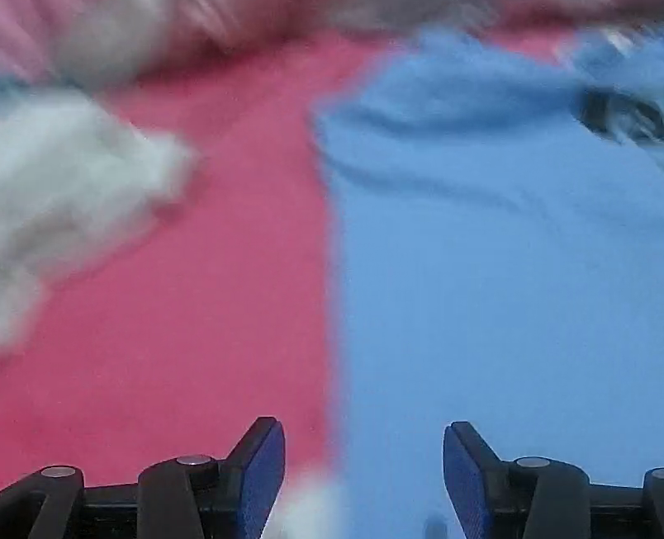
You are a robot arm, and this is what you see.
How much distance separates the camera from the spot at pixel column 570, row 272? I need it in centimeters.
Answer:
24.9 centimeters.
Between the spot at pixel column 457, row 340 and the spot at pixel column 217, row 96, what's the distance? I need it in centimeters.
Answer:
28.8 centimeters.
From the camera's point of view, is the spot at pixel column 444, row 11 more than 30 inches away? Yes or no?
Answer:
No.
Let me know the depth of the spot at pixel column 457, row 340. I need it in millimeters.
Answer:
231 millimeters.
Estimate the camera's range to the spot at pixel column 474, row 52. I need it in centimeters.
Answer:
35.8 centimeters.
